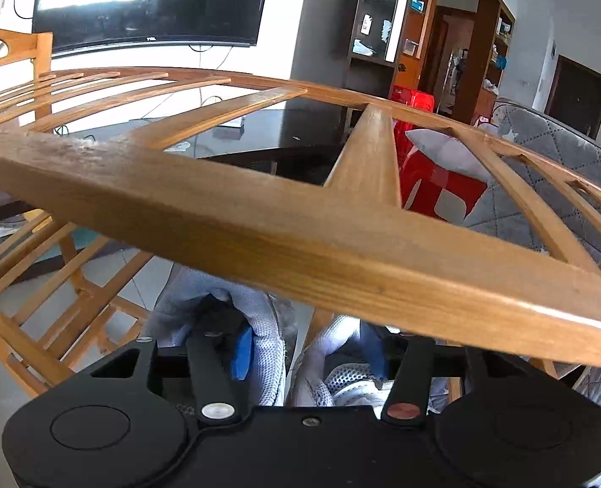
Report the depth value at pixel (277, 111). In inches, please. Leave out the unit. 59.0
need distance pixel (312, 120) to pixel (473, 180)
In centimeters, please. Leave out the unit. 95.9
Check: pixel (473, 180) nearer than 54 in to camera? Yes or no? Yes
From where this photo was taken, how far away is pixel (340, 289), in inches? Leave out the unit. 1.5
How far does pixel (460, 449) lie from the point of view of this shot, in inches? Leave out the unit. 1.6
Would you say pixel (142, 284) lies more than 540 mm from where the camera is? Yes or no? Yes
